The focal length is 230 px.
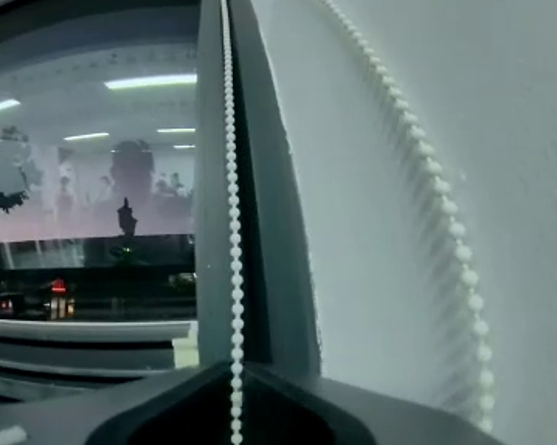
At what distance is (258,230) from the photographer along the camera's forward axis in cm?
14.6

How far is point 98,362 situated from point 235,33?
32.9 centimetres

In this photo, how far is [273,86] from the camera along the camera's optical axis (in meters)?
0.196

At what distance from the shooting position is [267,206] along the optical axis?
15.3 centimetres

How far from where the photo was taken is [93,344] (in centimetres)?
12.0

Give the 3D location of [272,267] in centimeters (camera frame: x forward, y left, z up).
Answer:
(13.9, 0.3, -2.7)

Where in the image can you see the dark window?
(79, 169)

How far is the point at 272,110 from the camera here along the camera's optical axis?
0.605 feet

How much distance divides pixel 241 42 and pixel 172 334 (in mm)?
277

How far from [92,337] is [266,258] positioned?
13.6cm

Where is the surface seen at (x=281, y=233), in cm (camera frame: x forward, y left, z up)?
(14.8, -0.2, -0.7)

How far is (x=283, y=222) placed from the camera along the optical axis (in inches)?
5.96

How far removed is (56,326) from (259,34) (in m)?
0.335

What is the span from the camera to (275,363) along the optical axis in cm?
12.5

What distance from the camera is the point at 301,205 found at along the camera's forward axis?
157mm
